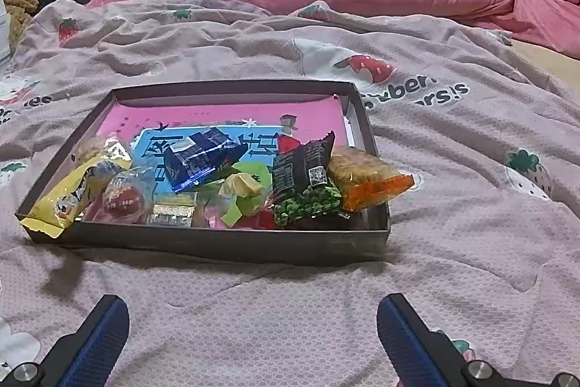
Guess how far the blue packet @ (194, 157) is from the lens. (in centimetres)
28.0 centimetres
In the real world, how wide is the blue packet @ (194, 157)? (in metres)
0.065 metres
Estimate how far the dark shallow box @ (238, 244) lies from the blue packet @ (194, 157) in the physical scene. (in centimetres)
8.8 centimetres
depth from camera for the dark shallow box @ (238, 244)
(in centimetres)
23.5 centimetres
